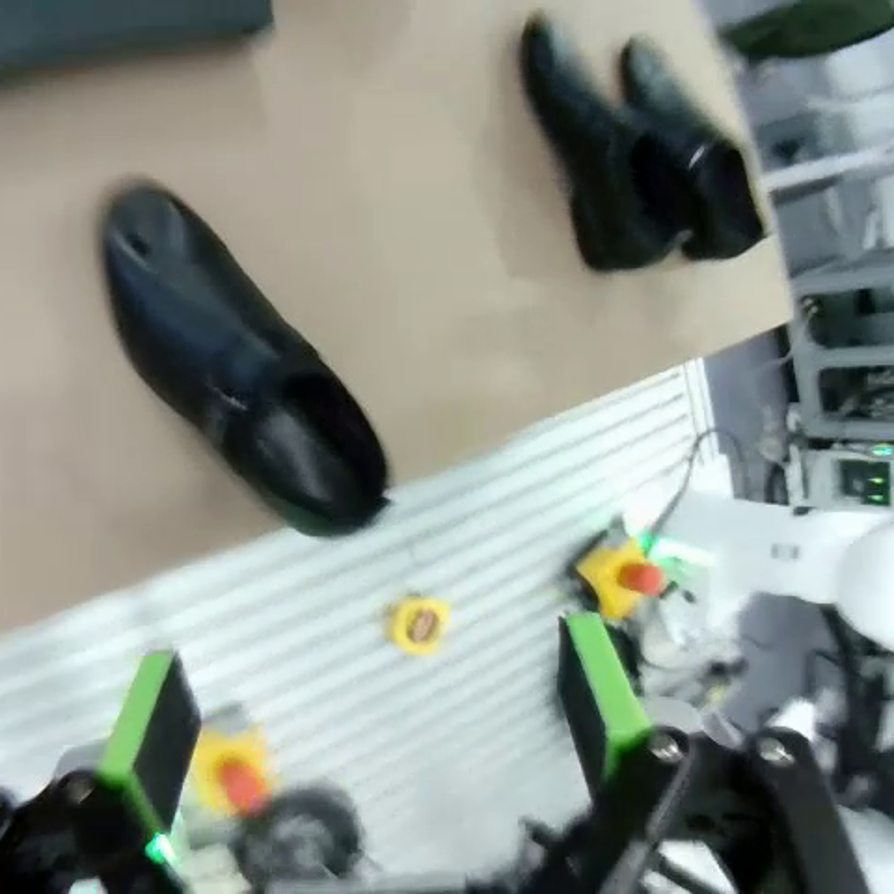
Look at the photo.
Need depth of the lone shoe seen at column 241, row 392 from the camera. 37.5 cm
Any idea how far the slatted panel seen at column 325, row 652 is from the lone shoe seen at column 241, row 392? 36.1 cm
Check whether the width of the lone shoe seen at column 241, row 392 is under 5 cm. No
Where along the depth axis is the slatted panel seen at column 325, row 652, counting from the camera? 65.2 cm
